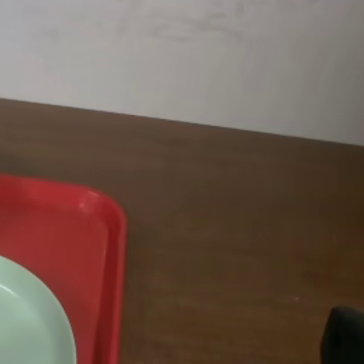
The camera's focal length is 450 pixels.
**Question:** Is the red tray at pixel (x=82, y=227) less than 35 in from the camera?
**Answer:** Yes

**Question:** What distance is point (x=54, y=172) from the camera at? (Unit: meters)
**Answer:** 0.457

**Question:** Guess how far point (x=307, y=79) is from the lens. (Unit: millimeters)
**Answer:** 621

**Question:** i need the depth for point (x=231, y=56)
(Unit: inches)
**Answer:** 23.3

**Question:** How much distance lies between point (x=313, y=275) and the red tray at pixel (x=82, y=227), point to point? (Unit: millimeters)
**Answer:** 201

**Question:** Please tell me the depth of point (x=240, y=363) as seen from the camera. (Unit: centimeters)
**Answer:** 30.9

